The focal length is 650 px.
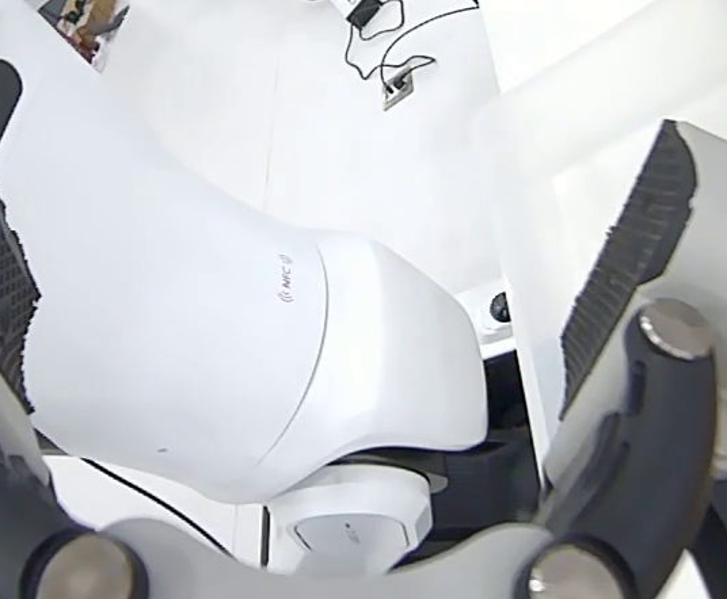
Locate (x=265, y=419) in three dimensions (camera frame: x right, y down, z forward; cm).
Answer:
(-7.0, 8.0, 46.8)

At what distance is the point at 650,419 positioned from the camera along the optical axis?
0.07 m

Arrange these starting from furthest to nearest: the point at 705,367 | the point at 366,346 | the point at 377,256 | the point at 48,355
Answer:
1. the point at 377,256
2. the point at 366,346
3. the point at 48,355
4. the point at 705,367

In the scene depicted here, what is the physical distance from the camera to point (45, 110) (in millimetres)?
350

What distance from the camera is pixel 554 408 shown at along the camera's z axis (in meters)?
0.38

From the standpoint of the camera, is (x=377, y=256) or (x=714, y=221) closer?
(x=714, y=221)

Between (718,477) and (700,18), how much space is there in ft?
1.38

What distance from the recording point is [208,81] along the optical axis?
2909mm

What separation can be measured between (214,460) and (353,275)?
0.534 ft

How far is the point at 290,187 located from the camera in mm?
2052

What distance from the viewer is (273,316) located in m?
0.46

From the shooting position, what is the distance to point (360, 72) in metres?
1.98

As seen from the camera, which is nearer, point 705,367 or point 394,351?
point 705,367

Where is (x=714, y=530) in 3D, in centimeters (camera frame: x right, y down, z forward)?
(4.0, 2.7, 8.3)

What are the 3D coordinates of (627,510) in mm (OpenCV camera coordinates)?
(25, 20, 69)

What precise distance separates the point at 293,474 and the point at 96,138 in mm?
275

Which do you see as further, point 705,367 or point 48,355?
point 48,355

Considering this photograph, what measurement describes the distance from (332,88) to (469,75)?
615mm

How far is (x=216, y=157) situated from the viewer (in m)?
2.55

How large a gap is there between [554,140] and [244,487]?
34.7 cm

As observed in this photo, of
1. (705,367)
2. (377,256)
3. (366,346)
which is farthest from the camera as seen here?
(377,256)

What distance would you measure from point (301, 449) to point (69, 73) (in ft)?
0.97

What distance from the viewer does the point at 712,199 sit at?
82mm
